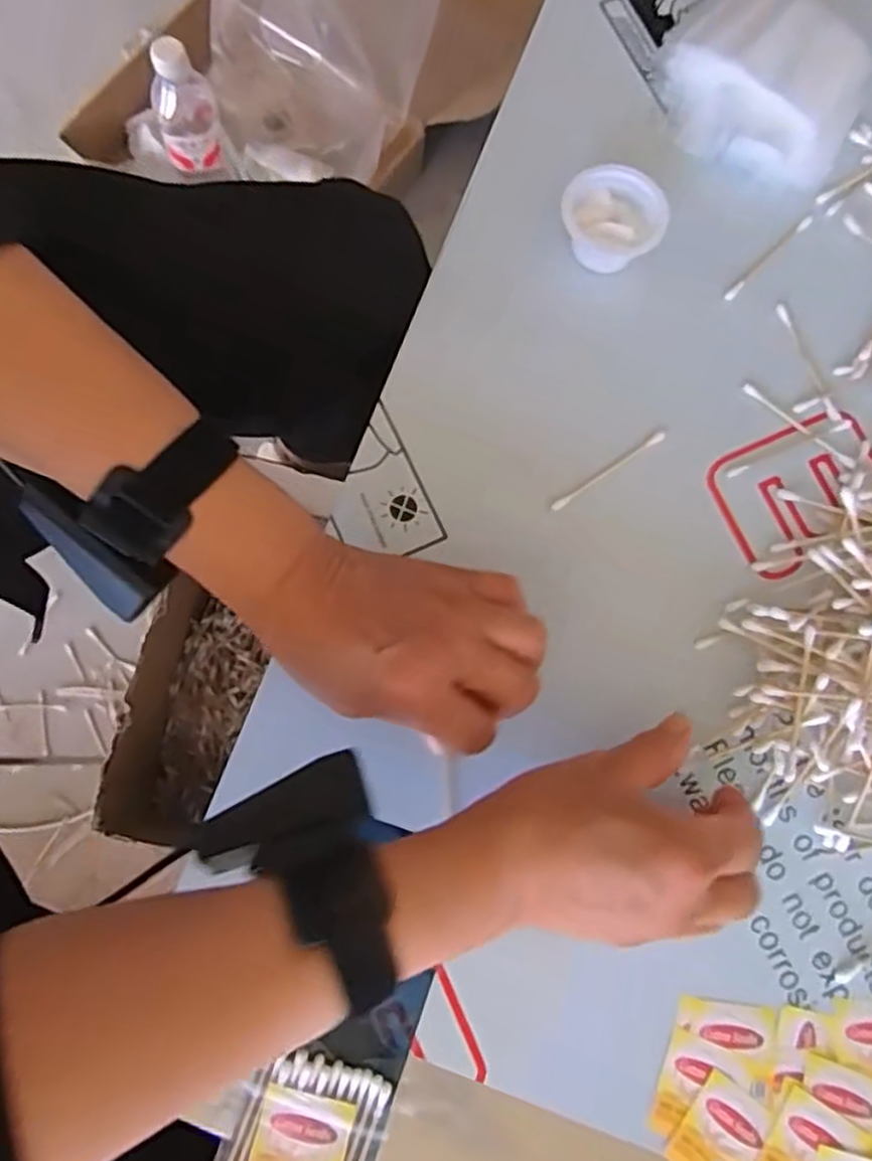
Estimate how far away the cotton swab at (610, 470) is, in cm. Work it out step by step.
Edges: (549, 510), (664, 431)
Real size ≈ 7.3 cm
Size in pixels = √((664 - 549)² + (510 - 431)²) = 140 px
Focal length ≈ 760 px
Depth = focal length × real size / size in pixels = 760 × 7.3 / 140 = 39.6 cm
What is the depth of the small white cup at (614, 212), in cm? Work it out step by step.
Edges: (612, 163), (612, 274)
Real size ≈ 6.1 cm
Size in pixels = 274 - 163 = 111 px
Depth = focal length × real size / size in pixels = 760 × 6.1 / 111 = 41.8 cm
